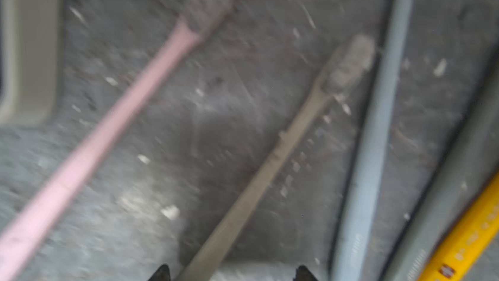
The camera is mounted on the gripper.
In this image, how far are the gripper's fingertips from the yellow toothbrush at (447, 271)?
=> Roughly 4.6 in.
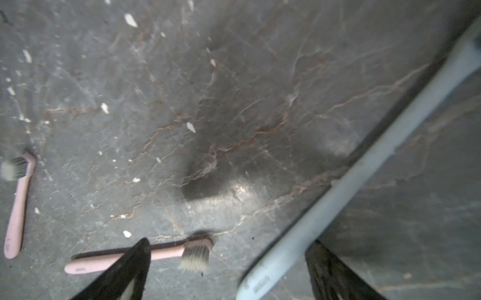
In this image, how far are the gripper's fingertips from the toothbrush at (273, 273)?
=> Roughly 1.4 in.
